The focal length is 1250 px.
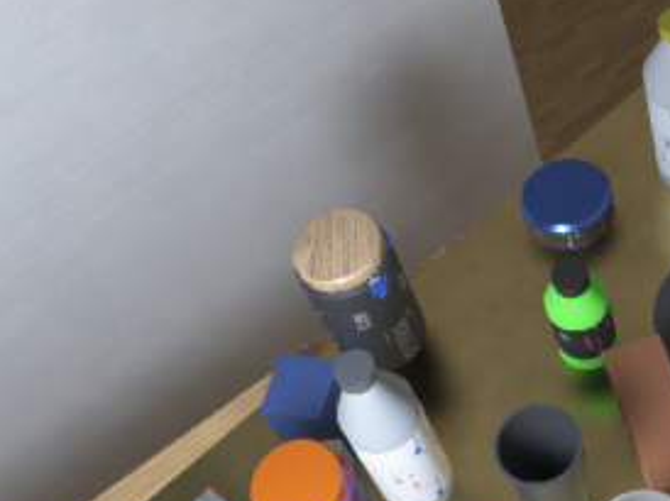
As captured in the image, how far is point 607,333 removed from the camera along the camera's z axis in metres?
1.026

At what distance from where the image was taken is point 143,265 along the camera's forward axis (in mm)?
1466

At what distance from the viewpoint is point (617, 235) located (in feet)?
3.685

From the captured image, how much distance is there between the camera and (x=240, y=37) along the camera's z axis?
1334 millimetres

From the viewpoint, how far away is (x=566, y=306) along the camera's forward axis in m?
0.995

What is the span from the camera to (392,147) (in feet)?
5.123

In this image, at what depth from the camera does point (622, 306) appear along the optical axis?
1.079 m

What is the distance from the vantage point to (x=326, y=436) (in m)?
1.067
